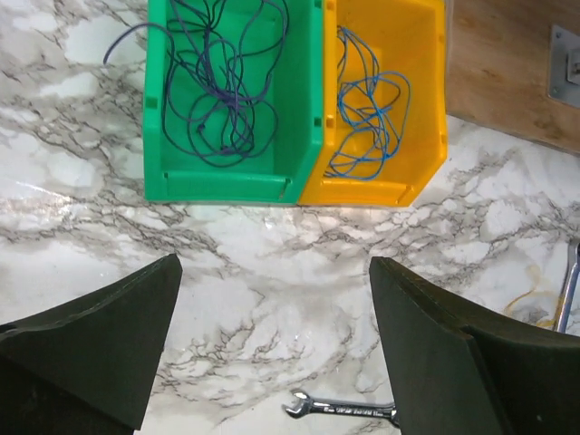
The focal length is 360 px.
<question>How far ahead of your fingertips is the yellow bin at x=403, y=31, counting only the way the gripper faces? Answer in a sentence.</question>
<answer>The forward offset of the yellow bin from the gripper's fingertips along the approach axis is 10.4 inches.</answer>
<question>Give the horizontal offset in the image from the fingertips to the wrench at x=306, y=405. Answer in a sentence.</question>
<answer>Measured left/right from the fingertips, the wrench at x=306, y=405 sits 0.8 inches to the right.</answer>
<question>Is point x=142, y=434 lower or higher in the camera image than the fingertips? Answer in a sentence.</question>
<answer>In the camera image, point x=142, y=434 appears lower than the fingertips.</answer>
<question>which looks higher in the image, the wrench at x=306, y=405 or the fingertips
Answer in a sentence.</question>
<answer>The fingertips are higher in the image.</answer>
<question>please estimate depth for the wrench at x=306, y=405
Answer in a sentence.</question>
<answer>The distance between the lens and the wrench at x=306, y=405 is 13.1 inches.</answer>
